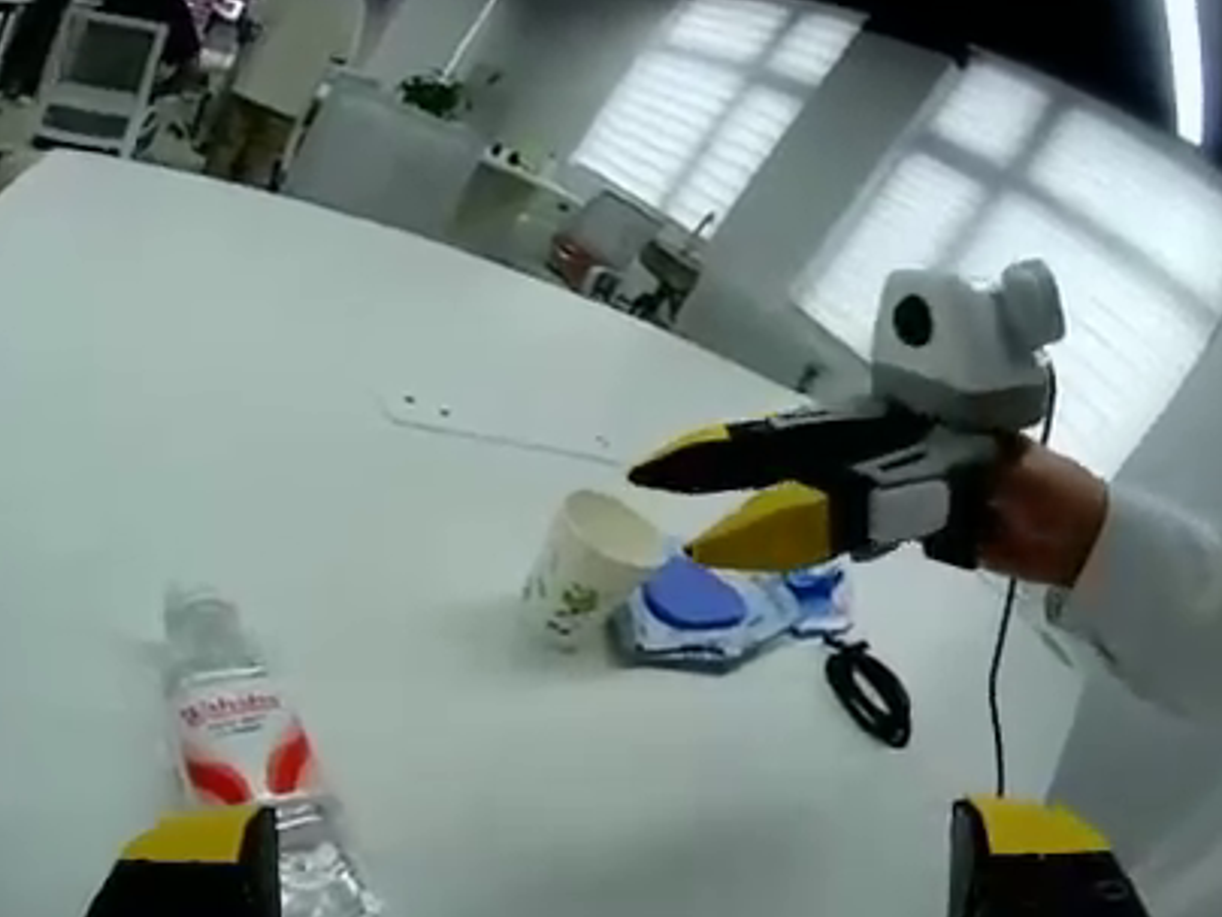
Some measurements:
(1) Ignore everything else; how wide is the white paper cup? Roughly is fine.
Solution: 2 inches.
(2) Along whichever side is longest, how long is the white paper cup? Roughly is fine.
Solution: 4 inches.
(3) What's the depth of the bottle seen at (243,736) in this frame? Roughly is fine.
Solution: 7 inches.
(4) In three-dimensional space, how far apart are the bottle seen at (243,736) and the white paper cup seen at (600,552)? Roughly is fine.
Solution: 8 inches.
